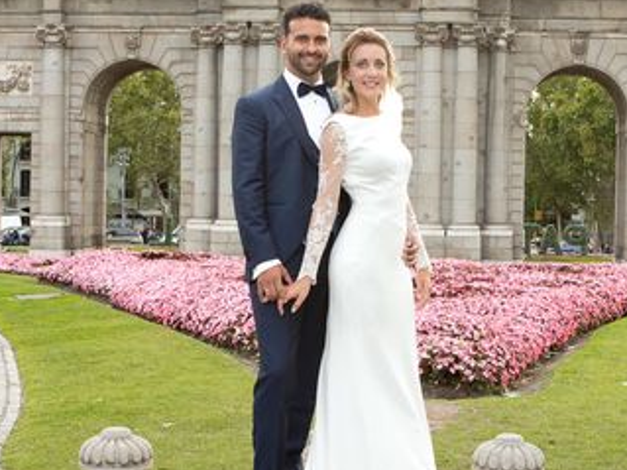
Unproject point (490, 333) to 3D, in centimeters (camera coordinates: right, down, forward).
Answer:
(233, 129, 1566)

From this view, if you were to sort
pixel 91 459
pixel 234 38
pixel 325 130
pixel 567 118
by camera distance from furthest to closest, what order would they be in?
1. pixel 567 118
2. pixel 234 38
3. pixel 91 459
4. pixel 325 130

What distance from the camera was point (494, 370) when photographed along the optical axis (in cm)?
1453

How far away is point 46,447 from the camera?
440 inches

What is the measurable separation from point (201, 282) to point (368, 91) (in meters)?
16.9

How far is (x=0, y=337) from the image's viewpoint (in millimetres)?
18923

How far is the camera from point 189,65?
38349mm

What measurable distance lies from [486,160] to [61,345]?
21413mm

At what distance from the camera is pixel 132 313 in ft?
73.6

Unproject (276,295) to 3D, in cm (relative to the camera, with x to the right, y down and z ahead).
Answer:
(-19, 32, 625)

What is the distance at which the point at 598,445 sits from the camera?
1120cm

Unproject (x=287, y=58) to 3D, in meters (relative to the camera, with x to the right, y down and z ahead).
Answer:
(-0.14, -0.99, 6.65)

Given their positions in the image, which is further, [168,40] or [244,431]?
[168,40]

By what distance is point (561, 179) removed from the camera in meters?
68.2

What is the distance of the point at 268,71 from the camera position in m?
36.3

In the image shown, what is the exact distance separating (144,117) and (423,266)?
208 ft

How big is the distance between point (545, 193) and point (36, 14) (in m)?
40.1

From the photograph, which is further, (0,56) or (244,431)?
(0,56)

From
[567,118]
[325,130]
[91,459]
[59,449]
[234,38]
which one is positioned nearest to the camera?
[325,130]

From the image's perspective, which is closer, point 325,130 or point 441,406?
point 325,130

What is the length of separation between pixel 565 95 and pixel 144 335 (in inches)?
2033

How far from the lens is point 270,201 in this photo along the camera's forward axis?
256 inches

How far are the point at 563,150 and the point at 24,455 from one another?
5901cm
